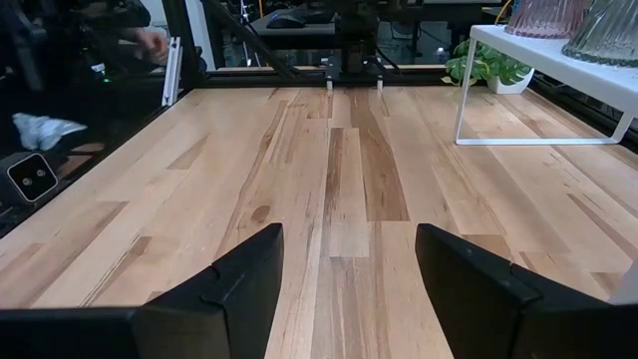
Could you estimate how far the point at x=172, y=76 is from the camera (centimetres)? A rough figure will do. 63 cm.
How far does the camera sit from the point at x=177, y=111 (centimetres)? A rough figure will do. 61 cm.
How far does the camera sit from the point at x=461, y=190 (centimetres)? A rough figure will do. 37 cm.
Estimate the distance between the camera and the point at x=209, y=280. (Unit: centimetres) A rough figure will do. 7 cm.
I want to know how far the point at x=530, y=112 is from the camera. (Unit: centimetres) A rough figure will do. 56 cm.
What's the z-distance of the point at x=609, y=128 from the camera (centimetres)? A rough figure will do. 48 cm.
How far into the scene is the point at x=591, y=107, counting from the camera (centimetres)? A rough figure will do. 53 cm.
